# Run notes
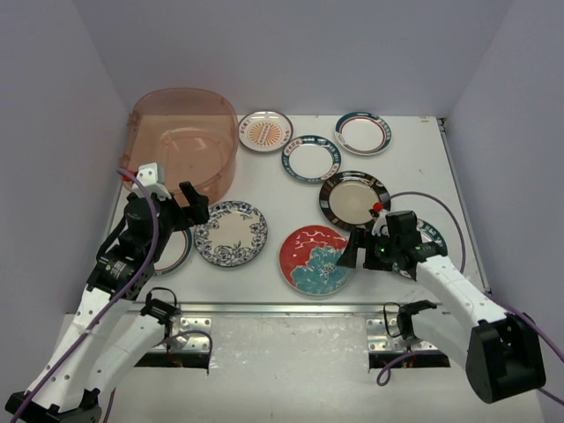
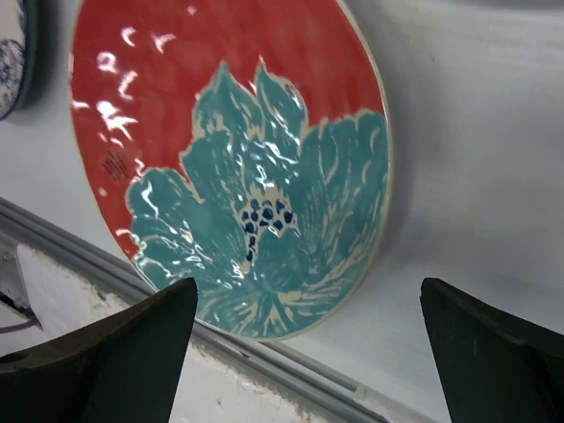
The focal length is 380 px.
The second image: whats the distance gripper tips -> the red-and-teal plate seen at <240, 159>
89 millimeters
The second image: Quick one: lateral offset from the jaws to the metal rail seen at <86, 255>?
199 millimeters to the left
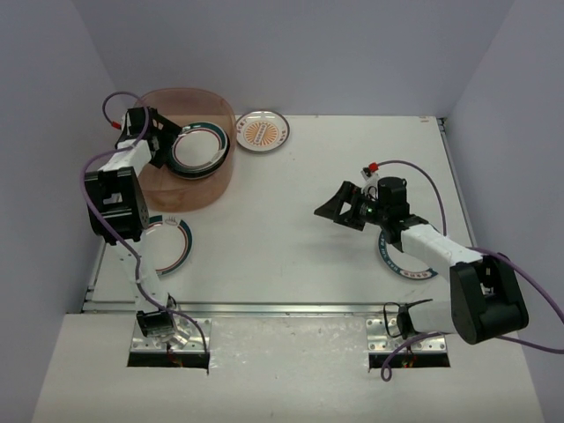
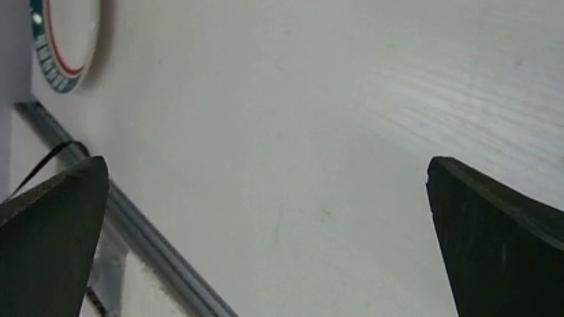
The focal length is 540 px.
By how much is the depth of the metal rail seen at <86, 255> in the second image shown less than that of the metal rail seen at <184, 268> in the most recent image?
95 millimeters
